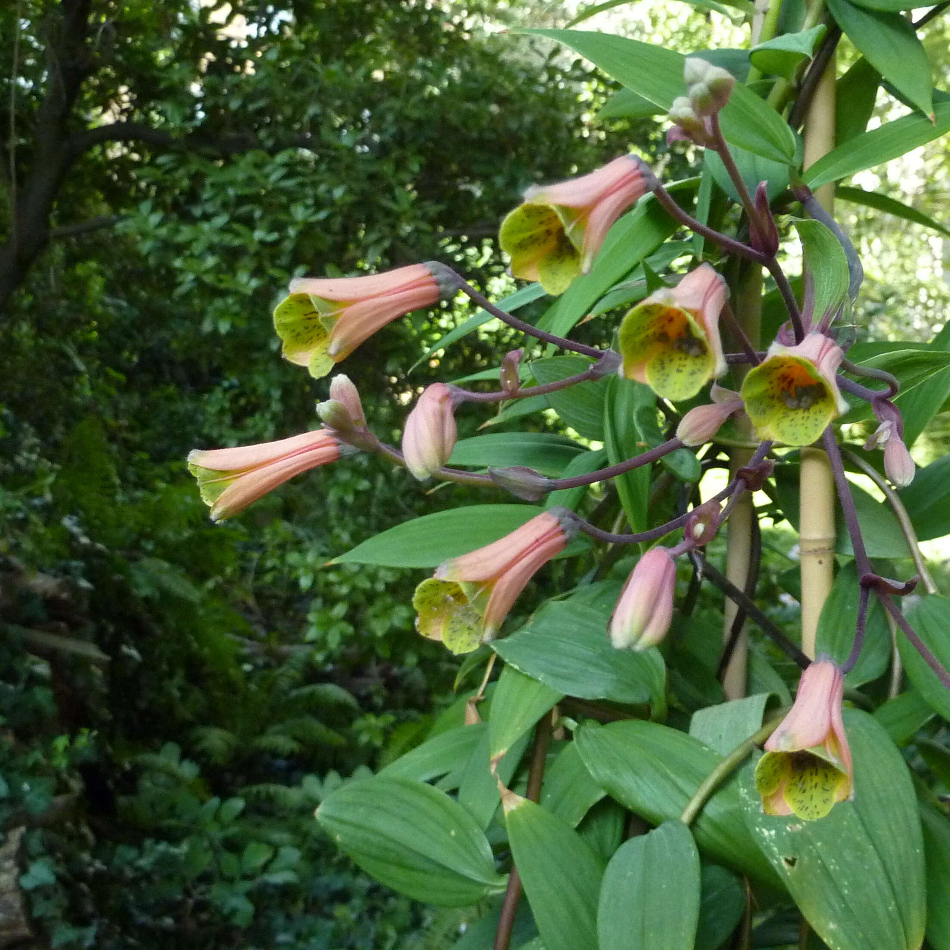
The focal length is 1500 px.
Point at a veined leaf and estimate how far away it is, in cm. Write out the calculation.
Location: (668, 84)
Opposite edges: (523, 31), (795, 147)
Size in pixels = sqrt((795 - 523)**2 + (147 - 31)**2) = 296 px
Physical size ~ 9.3 cm
Depth = focal length * physical size / size in pixels = 1500 * 9.3 / 296 = 47.1 cm
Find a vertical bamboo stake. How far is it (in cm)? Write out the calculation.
Location: (815, 459)
Opposite edges: (810, 654), (831, 62)
Size in pixels = sqrt((831 - 810)**2 + (654 - 62)**2) = 592 px
Physical size ~ 19.6 cm
Depth = focal length * physical size / size in pixels = 1500 * 19.6 / 592 = 49.7 cm
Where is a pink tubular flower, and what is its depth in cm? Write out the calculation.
Location: (351, 311)
Opposite edges: (281, 338), (449, 272)
Size in pixels = sqrt((449 - 281)**2 + (338 - 272)**2) = 180 px
Physical size ~ 5.3 cm
Depth = focal length * physical size / size in pixels = 1500 * 5.3 / 180 = 44.2 cm
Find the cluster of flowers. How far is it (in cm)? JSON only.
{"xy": [658, 364], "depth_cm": 39.9}
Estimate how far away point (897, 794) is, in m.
0.429
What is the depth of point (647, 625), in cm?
40.7
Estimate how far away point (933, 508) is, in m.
0.532
